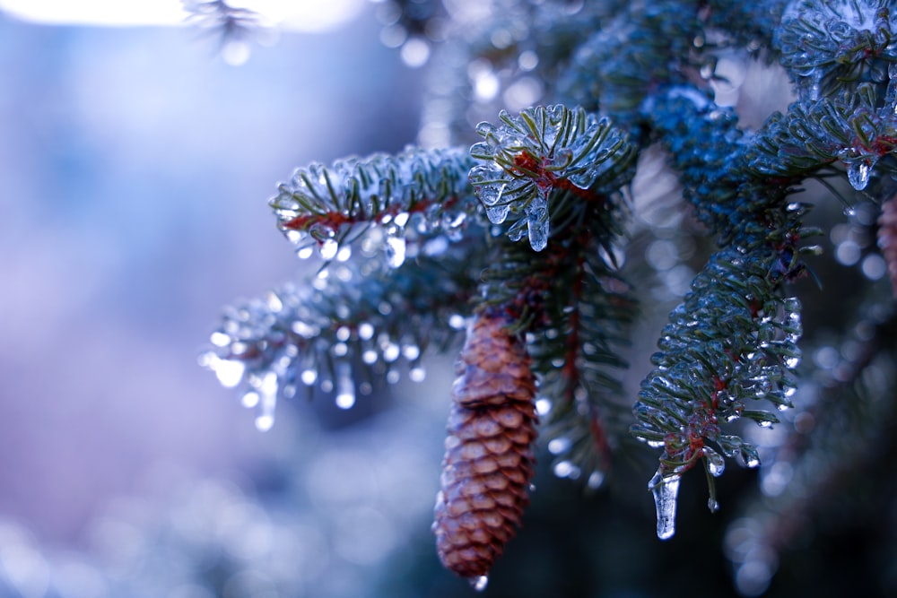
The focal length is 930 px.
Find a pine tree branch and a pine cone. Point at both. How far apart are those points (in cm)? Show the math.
Pine tree branch: at (346, 327), depth: about 39.4 cm
Pine cone: at (486, 449), depth: about 33.9 cm
Difference across the image: about 7.1 cm
Depth difference = 39.4 - 33.9 = 5.5 cm
Distance = sqrt(difference across the image^2 + depth difference^2) = sqrt(7.1^2 + 5.5^2) = 9.0 cm
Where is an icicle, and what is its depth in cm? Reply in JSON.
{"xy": [665, 502], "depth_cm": 32.0}
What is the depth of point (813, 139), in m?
0.30
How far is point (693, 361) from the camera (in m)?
0.31
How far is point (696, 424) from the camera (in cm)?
29.6
